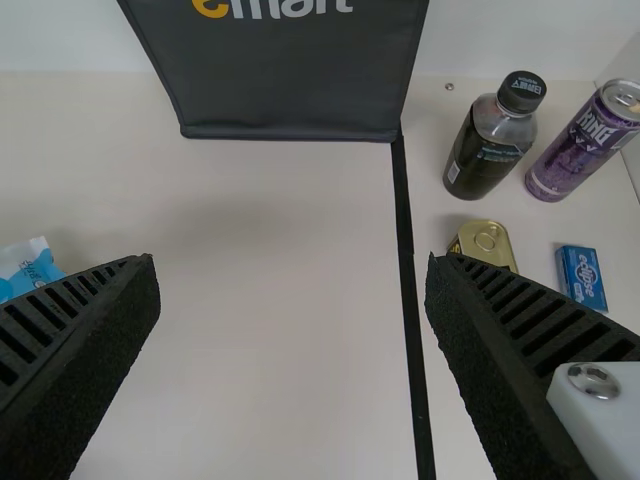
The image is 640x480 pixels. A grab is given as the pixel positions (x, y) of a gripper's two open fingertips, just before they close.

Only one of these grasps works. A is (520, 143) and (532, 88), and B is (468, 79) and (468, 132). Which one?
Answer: A

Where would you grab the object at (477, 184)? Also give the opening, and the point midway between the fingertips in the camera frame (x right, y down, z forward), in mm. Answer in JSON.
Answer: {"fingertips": [[473, 88], [543, 136]], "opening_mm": 87, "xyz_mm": [189, -130, 396]}

